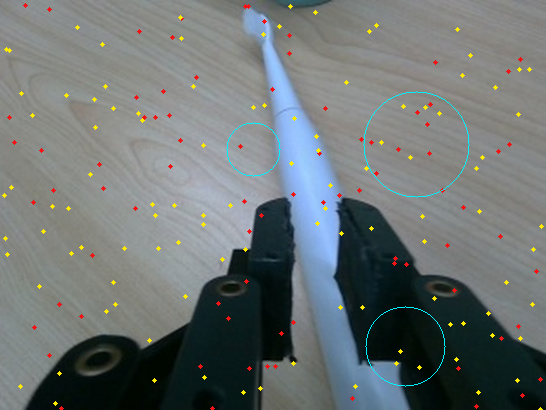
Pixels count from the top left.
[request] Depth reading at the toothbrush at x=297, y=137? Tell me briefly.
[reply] The toothbrush at x=297, y=137 lies at roughly 172mm from the camera.
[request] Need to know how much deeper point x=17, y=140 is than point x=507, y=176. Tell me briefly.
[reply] The depth of point x=17, y=140 exceeds that of point x=507, y=176 by 51mm.
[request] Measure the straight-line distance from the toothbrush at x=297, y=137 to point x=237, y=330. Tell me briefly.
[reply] The estimated distance from point x=237, y=330 to the toothbrush at x=297, y=137 is 125mm.
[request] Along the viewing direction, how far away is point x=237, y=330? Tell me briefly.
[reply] Along the camera's viewing axis, point x=237, y=330 is 59mm out.
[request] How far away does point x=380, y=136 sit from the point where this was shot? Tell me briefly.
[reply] From where the picture was taken, point x=380, y=136 is about 184mm away.
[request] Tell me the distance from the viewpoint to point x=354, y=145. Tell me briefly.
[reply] From the viewpoint of this photo, point x=354, y=145 is 184mm away.
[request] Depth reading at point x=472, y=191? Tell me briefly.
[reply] From the viewpoint of this photo, point x=472, y=191 is 164mm away.
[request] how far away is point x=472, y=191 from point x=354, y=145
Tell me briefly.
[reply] The segment joining point x=354, y=145 and point x=472, y=191 has a length of 58mm.
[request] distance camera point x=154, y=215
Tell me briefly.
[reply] The depth of point x=154, y=215 is 181mm.
